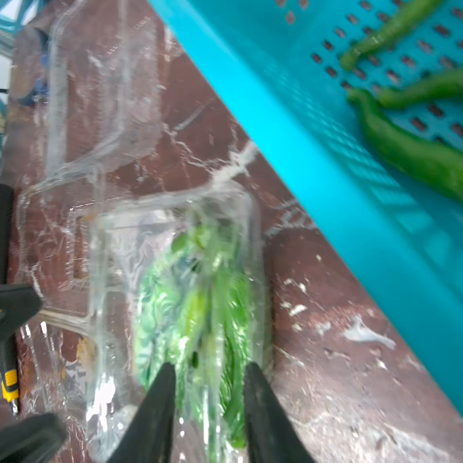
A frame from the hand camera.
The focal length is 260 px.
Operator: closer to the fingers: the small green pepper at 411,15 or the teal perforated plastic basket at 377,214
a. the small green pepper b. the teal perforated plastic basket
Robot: b.
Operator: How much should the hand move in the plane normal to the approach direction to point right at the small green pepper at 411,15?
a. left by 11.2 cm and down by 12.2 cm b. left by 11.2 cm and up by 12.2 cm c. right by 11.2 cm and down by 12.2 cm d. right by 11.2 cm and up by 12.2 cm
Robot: d.
